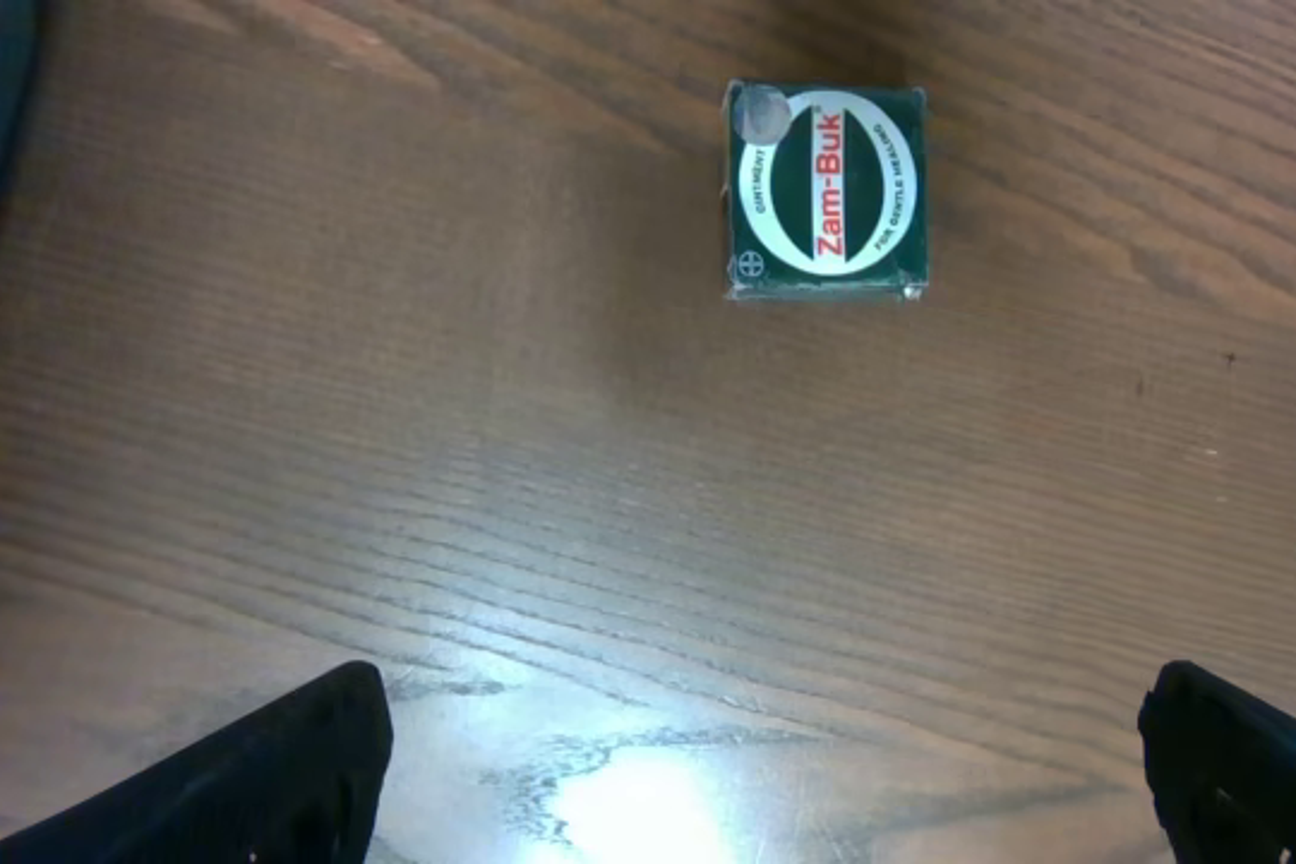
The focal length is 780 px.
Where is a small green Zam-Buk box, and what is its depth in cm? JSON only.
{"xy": [829, 142], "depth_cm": 23.9}
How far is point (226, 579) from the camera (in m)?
0.24
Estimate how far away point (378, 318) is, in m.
0.25
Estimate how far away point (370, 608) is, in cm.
25.0
